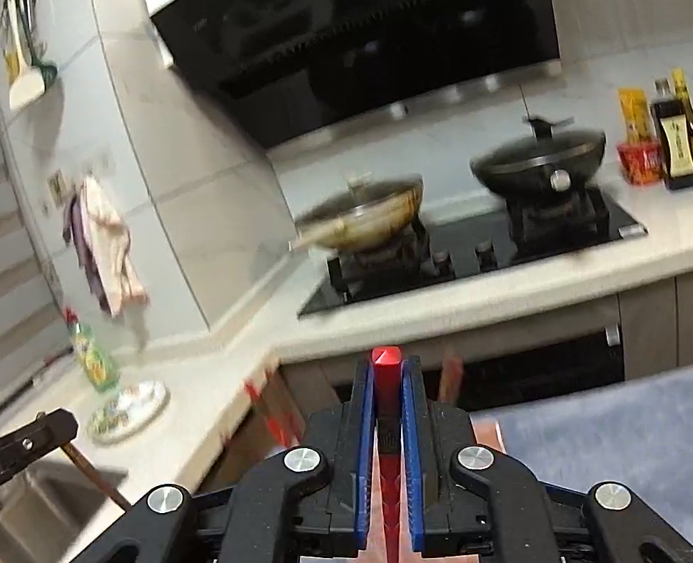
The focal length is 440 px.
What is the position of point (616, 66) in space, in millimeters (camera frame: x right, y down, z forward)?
(745, -605, 962)

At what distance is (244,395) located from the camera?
77.0cm

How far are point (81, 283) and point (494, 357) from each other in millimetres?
1006

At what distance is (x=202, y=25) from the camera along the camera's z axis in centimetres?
86.2

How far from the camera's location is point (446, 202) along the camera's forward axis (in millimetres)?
1265

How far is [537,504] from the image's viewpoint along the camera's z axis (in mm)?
62

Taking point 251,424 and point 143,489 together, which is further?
point 251,424

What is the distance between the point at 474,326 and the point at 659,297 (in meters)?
0.35

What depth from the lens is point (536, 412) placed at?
1.696ft

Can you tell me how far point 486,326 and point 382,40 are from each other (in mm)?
732

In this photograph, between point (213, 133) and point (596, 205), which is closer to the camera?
point (596, 205)

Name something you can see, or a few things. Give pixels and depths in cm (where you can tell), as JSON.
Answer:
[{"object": "gas hob", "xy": [473, 249]}, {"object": "red chopstick", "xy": [391, 506]}, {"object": "black range hood", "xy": [387, 21], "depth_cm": 92.2}, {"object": "lidded pan", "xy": [541, 156], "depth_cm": 77.9}, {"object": "wok", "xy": [366, 213], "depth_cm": 91.9}]

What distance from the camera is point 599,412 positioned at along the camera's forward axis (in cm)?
46.2

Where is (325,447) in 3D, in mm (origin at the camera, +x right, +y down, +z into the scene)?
(-5, 34, 87)

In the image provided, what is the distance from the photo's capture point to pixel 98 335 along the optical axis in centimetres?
107.1

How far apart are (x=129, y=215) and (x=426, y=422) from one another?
94.5cm

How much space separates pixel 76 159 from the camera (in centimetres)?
86.4

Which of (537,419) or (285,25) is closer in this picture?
(537,419)
